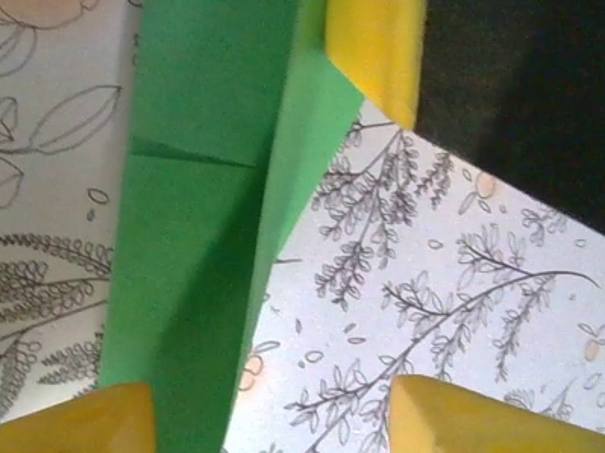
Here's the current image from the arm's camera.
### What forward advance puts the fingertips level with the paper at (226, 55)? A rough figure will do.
6 centimeters

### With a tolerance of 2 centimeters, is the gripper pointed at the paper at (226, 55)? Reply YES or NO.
NO

